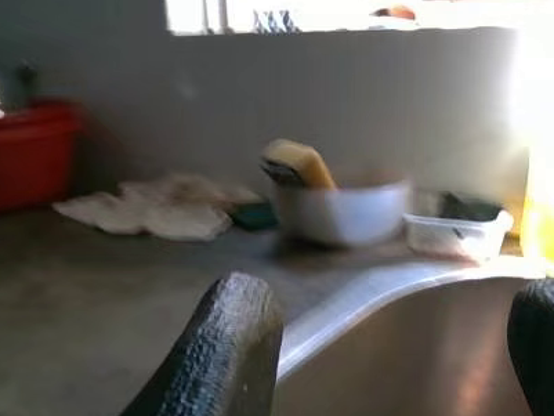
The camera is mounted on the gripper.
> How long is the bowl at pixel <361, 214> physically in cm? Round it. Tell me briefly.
About 12 centimeters.
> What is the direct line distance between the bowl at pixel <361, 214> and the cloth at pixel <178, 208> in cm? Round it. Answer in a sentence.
It's about 25 centimeters.
